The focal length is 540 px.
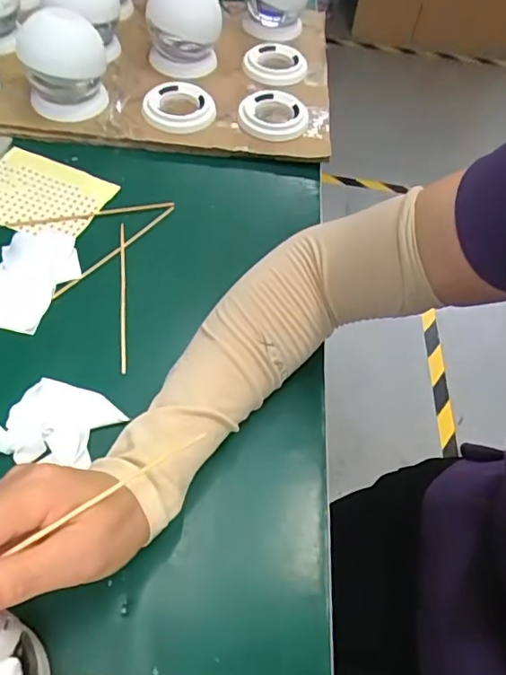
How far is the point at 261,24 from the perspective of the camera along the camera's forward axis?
0.657 m

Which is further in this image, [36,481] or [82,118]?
[82,118]

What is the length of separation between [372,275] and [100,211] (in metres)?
0.257

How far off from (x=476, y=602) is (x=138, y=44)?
72.1 cm

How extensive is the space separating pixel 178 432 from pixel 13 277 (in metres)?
0.209

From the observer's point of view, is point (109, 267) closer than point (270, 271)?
No

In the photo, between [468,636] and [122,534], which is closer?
[122,534]

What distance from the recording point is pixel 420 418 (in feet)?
4.085

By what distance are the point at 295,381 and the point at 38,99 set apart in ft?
1.248

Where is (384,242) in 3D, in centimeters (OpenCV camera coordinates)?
(8.7, -6.2, 35.4)

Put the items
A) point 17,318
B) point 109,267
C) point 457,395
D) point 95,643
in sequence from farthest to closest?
point 457,395
point 109,267
point 17,318
point 95,643

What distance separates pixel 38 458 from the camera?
13.00 inches

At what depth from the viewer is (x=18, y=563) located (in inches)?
8.63

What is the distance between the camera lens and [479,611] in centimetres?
37.1

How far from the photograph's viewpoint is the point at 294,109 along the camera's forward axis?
1.836 feet

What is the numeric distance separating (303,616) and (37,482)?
250 millimetres

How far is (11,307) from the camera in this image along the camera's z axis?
40.3cm

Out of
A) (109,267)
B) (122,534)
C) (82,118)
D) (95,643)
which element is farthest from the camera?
(82,118)

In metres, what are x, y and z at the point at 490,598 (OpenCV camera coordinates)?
(0.162, 0.178, 0.367)

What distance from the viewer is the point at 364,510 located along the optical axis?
53.8 cm

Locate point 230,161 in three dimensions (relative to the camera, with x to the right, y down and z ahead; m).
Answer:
(-0.023, -0.177, 0.539)

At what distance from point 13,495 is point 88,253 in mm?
259

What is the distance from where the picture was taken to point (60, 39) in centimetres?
50.4
